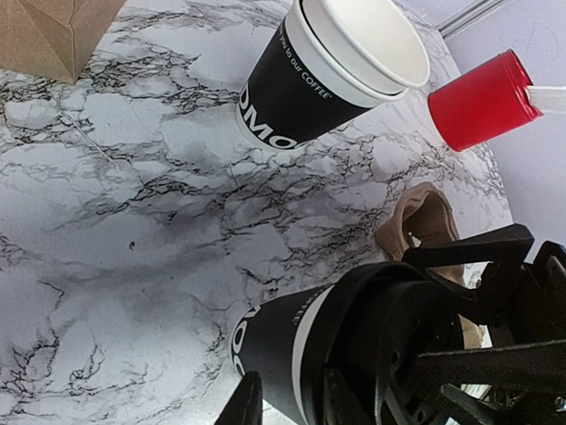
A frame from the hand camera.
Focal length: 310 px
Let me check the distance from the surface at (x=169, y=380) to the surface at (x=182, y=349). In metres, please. 0.020 metres
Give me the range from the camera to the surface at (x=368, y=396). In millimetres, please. 77 millimetres
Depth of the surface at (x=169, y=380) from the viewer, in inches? 6.1 inches
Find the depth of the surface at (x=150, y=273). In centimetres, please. 16.5 centimetres
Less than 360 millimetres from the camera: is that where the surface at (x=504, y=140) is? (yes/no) No
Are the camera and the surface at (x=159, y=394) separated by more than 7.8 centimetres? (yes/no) Yes
